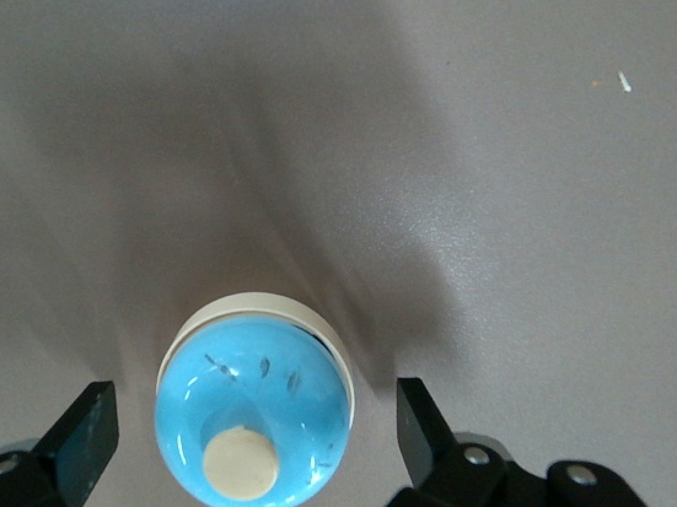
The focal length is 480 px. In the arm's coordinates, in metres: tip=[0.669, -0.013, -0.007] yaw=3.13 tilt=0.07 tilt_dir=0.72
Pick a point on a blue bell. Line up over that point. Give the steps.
Blue bell: at (256, 406)
Going straight down, the gripper lands at: (256, 387)
Offset right in the picture ≈ 0.004 m
Offset up in the picture ≈ 0.017 m, ignoring height (the point only appears below the landing spot because of the viewpoint)
Picture right, in the arm's axes = (cos(yaw), sin(yaw)) = (cos(3.13), sin(3.13)) = (-1.000, 0.012)
Picture up, in the arm's axes = (-sin(yaw), cos(yaw)) = (-0.012, -1.000)
Move = offset right * picture right + offset up * picture up = 0.004 * (-1.000, 0.012) + 0.017 * (-0.012, -1.000) = (-0.004, -0.017) m
New position = tip + move = (0.669, -0.013) + (-0.004, -0.017) = (0.665, -0.030) m
Length of the move = sqrt((-0.004)^2 + (-0.017)^2) = 0.017 m
Lined up to begin with (within 0.02 m)? 0.017 < 0.02, so yes
